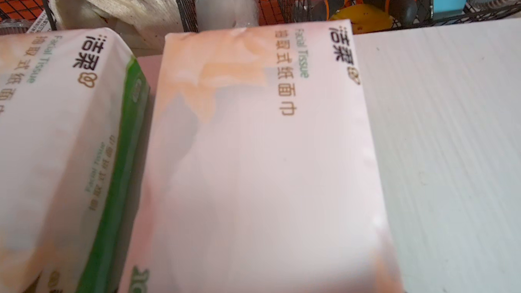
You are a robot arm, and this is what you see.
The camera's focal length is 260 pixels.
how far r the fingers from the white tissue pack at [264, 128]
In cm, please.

It's 5.5 cm.

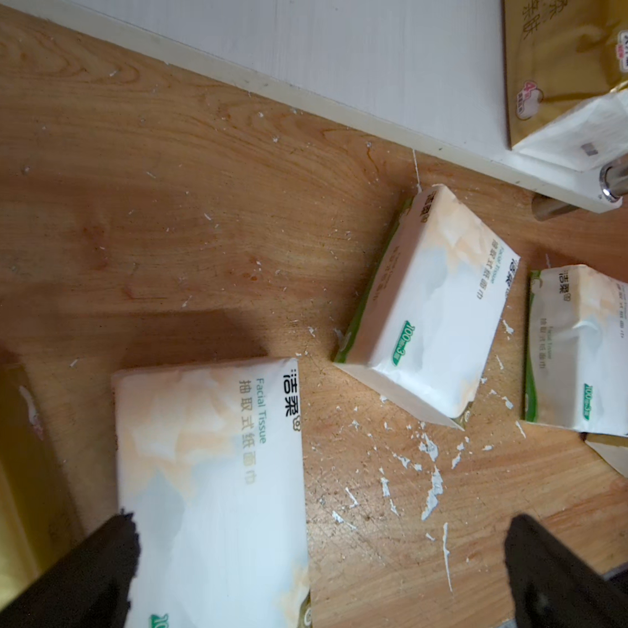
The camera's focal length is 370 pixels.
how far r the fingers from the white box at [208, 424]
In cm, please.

It's 9.3 cm.

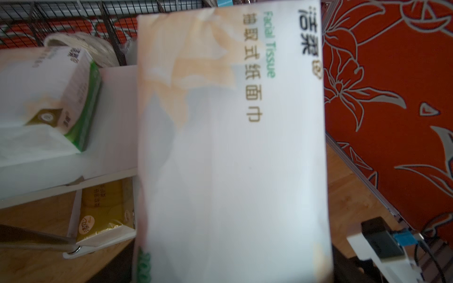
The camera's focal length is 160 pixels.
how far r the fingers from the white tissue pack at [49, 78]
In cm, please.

It's 23.0 cm.

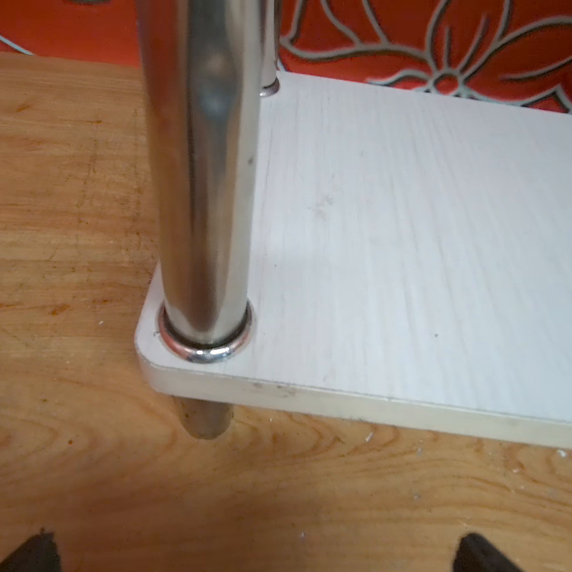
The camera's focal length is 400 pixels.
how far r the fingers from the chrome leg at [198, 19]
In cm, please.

It's 10.2 cm.

